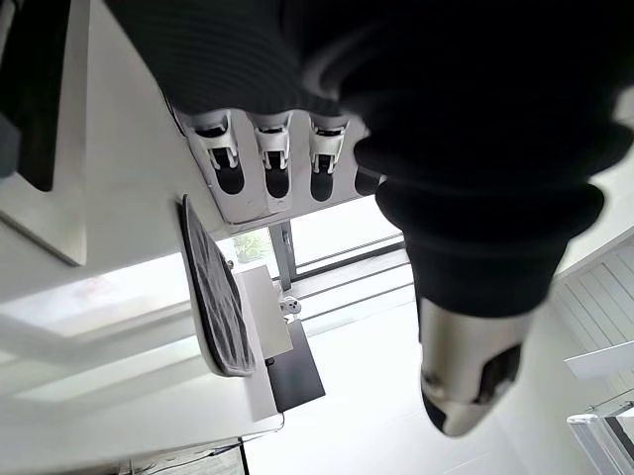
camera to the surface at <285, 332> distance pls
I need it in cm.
95.8 centimetres.
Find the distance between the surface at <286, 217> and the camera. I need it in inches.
38.7 inches.
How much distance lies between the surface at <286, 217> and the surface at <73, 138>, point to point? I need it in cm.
82.7 centimetres.
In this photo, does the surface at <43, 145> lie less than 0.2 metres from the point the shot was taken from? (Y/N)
Y.
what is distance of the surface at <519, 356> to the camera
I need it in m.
0.078 metres.
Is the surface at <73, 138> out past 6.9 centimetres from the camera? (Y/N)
Y.
